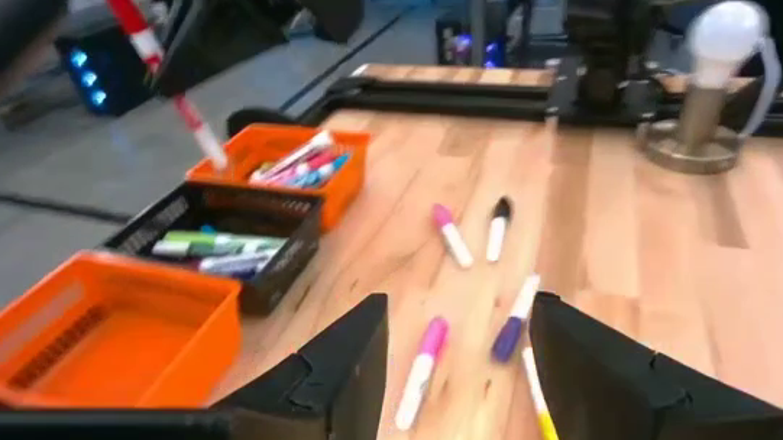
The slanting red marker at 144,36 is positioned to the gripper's left.
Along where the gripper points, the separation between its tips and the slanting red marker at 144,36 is 19cm.
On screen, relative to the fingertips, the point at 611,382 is lower.
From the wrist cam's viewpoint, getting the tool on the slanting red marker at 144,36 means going up.
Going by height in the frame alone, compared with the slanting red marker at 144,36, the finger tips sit lower.
